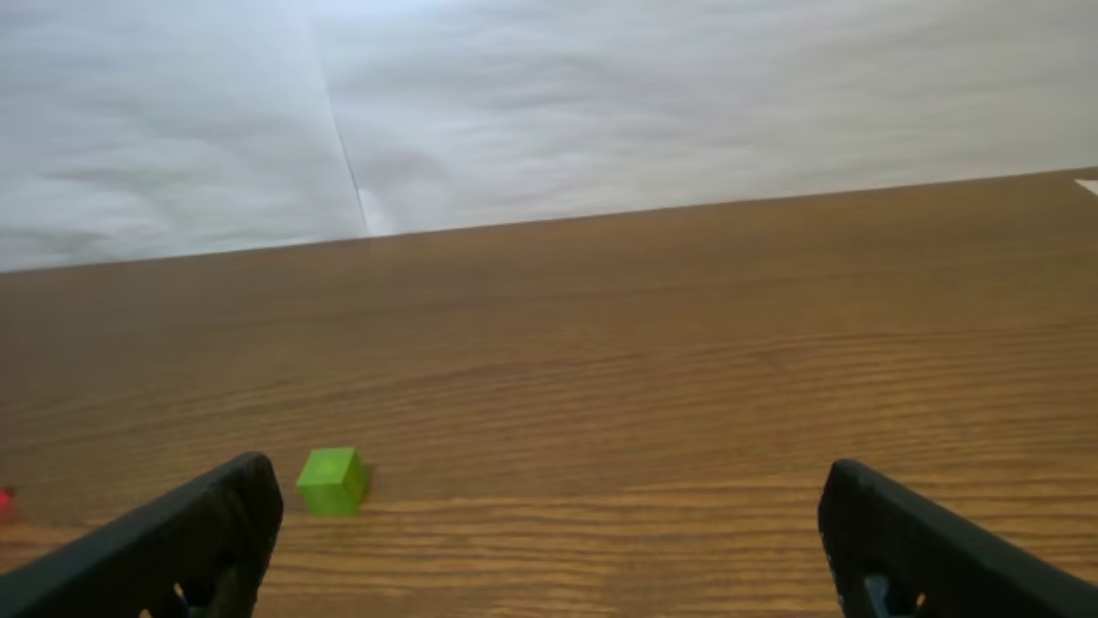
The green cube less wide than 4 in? yes
